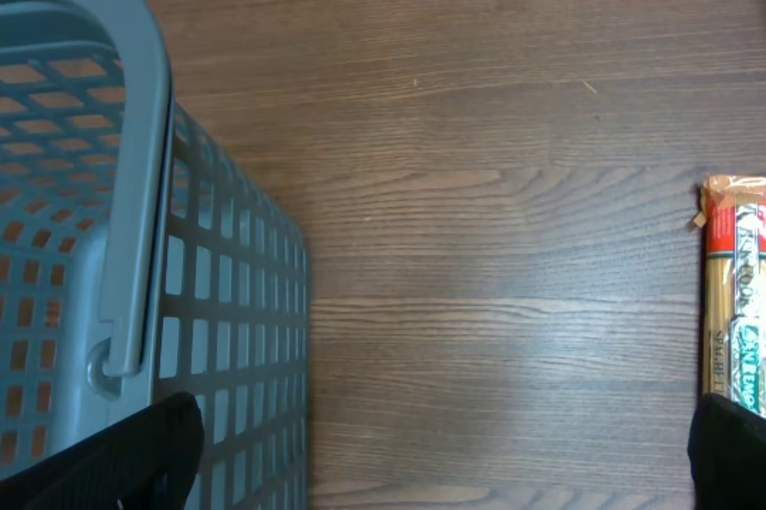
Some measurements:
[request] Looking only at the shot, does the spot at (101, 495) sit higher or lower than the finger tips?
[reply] lower
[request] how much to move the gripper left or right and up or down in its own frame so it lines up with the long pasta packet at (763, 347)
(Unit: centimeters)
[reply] right by 25.4; down by 14.9
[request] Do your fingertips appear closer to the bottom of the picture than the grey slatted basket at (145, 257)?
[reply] yes
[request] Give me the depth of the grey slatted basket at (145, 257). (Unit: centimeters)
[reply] 15.7
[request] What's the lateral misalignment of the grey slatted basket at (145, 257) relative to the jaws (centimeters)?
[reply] left by 10.0
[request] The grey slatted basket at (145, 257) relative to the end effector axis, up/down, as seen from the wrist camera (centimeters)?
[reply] up by 0.3
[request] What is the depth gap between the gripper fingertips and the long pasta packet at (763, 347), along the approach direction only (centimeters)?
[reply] 22.0
